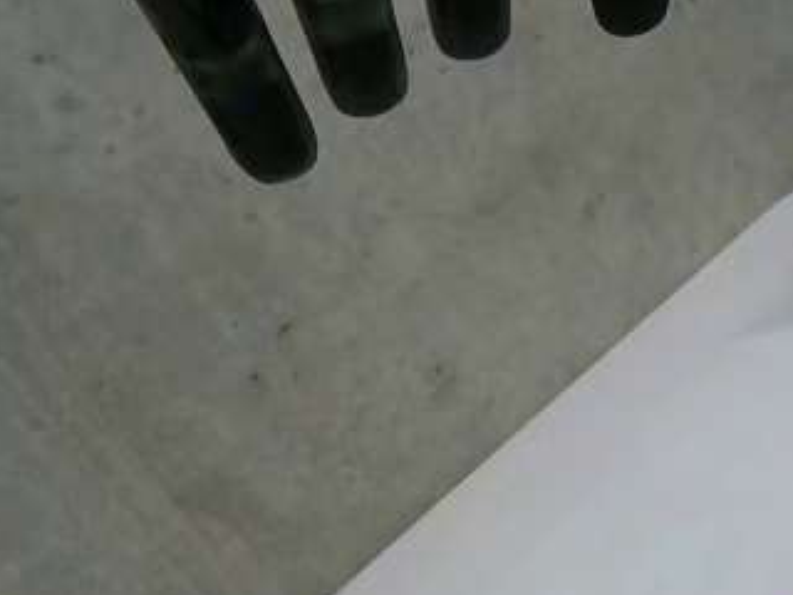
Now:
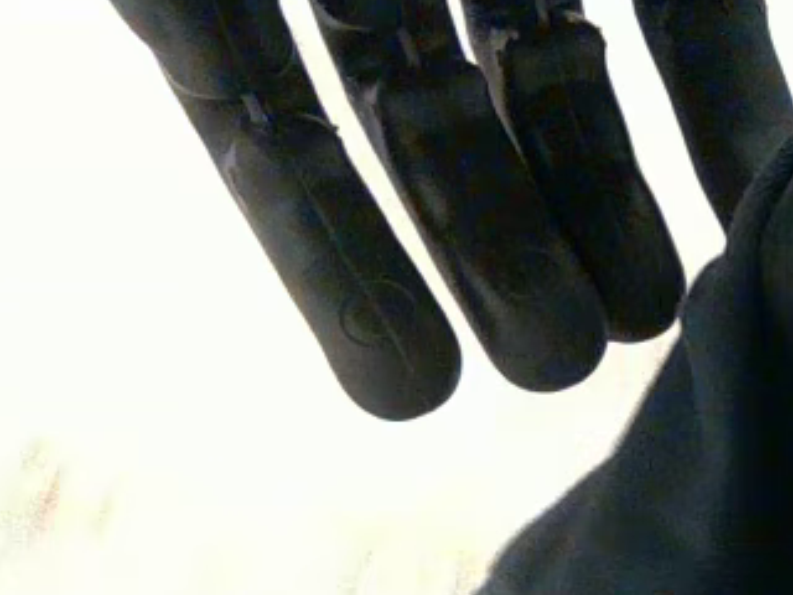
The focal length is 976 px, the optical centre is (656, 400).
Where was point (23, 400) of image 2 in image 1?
out of view
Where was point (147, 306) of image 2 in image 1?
out of view
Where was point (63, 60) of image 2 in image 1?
out of view
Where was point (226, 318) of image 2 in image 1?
out of view
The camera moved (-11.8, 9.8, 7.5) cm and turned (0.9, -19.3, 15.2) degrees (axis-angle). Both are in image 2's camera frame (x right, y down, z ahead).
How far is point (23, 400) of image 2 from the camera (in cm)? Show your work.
In image 1: out of view, so can't triangulate
Estimated depth ≈ 49.0 cm
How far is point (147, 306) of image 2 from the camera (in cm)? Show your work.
In image 1: out of view, so can't triangulate
Estimated depth ≈ 51.6 cm
